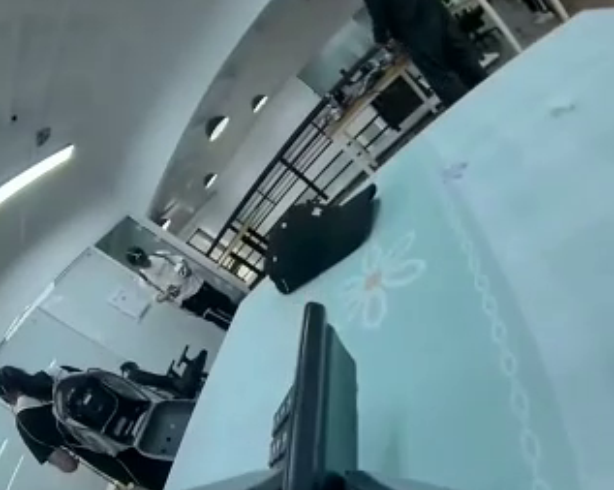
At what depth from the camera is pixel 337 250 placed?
48.8 centimetres

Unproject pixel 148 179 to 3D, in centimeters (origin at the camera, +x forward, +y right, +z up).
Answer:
(411.5, -228.1, 102.9)

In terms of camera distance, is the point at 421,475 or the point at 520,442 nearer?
the point at 520,442

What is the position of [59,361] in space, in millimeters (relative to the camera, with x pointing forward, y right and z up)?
(2379, -2600, -1033)

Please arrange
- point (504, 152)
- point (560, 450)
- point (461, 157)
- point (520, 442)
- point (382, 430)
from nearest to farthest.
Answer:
point (560, 450) → point (520, 442) → point (382, 430) → point (504, 152) → point (461, 157)

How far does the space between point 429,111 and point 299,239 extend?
3.413 m

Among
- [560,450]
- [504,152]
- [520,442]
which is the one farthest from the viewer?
[504,152]

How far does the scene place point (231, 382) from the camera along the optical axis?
54.8 cm

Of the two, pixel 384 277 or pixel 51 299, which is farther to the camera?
pixel 51 299

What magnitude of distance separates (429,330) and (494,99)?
43.7cm

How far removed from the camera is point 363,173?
3695mm

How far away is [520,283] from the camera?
0.631 ft

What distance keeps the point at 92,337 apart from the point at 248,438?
11.217ft

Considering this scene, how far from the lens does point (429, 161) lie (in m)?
0.483

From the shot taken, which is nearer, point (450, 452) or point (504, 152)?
point (450, 452)

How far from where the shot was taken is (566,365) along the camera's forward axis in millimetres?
126

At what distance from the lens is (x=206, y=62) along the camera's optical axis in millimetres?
3299

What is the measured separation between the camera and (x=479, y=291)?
0.221 meters

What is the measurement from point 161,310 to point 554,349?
4037 millimetres

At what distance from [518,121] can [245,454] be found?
1.921ft

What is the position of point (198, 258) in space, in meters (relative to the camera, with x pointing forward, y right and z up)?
(4.442, -1.667, -0.167)

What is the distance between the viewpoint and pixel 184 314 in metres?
3.720

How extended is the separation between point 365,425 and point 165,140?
4380mm
